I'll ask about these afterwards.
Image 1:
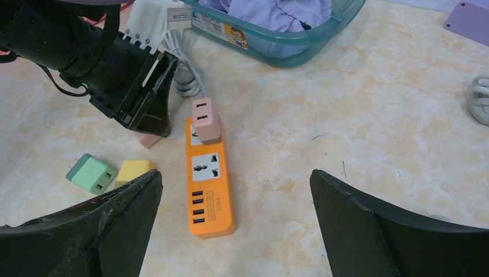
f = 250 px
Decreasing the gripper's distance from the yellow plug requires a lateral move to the left.
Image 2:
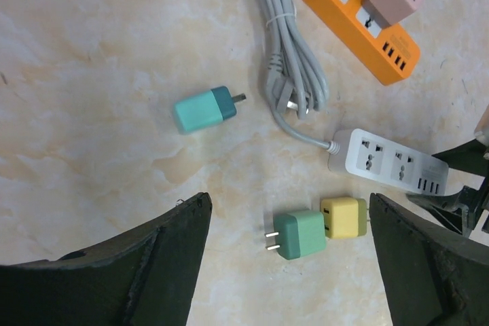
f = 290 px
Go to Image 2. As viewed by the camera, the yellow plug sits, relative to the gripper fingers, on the right.
